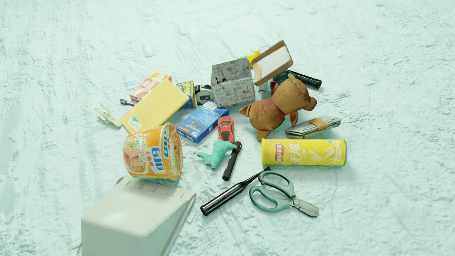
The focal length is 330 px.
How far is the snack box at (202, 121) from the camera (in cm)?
100.5
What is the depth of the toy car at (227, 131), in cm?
95.7
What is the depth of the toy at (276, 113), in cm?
93.8
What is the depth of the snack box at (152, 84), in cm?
115.6
